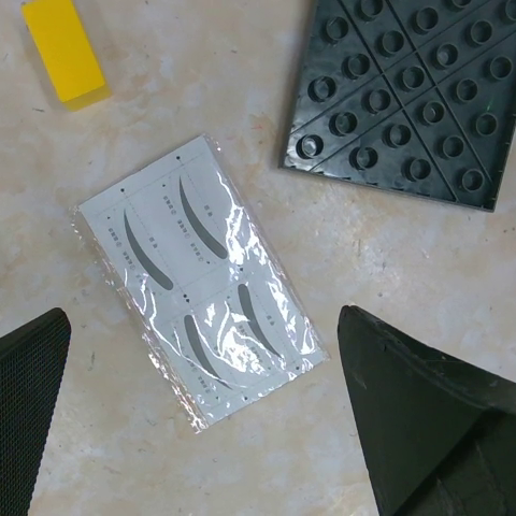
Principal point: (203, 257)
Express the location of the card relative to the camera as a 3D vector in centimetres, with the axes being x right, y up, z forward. (0.0, -1.0, 27.0)
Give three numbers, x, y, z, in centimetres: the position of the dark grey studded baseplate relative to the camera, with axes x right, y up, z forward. (12.2, 9.5, 26.3)
